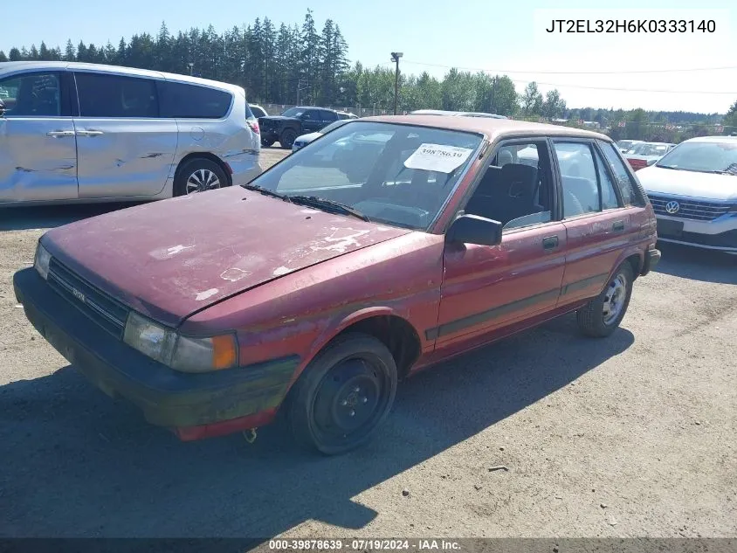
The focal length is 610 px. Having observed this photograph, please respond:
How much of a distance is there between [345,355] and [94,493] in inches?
49.4

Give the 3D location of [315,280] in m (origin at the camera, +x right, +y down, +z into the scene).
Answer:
(-0.24, 0.02, 2.75)

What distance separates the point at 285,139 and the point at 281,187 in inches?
832

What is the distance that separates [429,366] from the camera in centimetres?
356

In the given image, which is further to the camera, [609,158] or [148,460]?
[609,158]

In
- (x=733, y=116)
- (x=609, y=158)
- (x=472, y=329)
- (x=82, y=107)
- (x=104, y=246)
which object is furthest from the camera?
(x=733, y=116)

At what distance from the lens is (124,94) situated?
740cm

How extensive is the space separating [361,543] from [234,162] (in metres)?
6.46

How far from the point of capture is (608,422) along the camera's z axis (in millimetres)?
3768

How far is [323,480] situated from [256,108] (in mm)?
23337

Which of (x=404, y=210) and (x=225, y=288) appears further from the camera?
(x=404, y=210)

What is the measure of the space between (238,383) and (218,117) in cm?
634

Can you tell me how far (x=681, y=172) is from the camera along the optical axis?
8.99m

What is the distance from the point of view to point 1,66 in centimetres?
656

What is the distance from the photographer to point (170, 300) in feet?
8.33

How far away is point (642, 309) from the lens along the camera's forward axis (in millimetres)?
6061

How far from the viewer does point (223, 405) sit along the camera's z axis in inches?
98.0

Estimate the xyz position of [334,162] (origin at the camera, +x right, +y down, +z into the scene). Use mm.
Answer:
(-242, -798, 4297)

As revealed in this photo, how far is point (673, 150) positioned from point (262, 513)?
948cm

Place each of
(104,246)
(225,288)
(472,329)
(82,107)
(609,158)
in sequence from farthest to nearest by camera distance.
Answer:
(82,107) → (609,158) → (472,329) → (104,246) → (225,288)

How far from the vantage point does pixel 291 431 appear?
9.67 ft

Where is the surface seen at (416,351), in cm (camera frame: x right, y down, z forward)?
(27, 41, 336)

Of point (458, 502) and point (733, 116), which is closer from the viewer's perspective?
point (458, 502)
